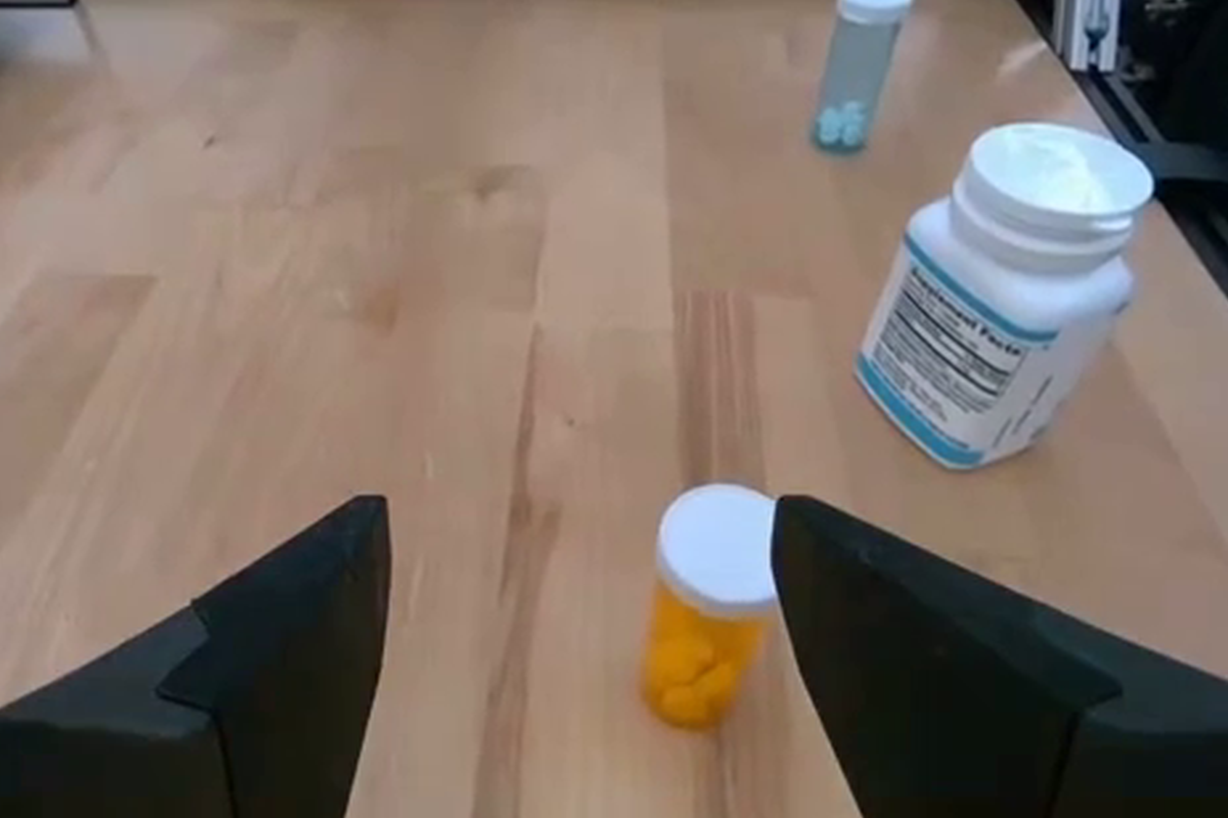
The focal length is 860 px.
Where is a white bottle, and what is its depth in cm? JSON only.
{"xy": [1007, 292], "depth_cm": 20.2}
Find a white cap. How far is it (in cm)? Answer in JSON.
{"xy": [718, 517], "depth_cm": 16.1}
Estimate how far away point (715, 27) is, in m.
0.435
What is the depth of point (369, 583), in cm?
9.8
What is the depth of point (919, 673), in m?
0.074
